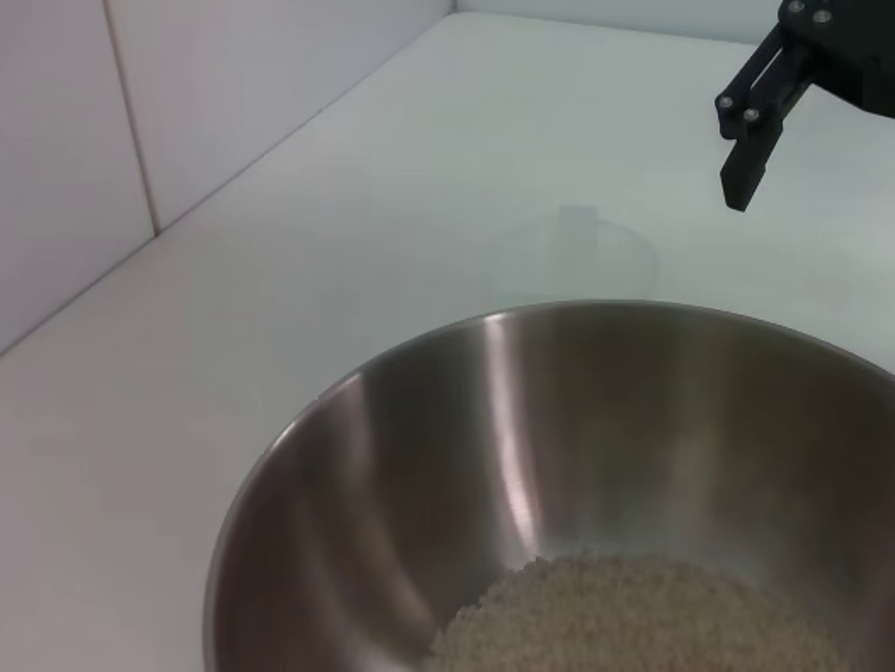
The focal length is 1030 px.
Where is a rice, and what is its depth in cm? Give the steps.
Position in the image: (638, 623)
Edge pixels: (458, 615), (797, 615)
Apparent size = 797 − 458 = 339 px
Actual size ≈ 11.5 cm
Distance = focal length × actual size / apparent size = 1030 × 11.5 / 339 = 34.9 cm
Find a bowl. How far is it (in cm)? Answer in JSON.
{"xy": [504, 436], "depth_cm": 36.8}
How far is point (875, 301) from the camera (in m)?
0.52
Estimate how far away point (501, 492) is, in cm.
37.0
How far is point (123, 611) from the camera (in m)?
0.36
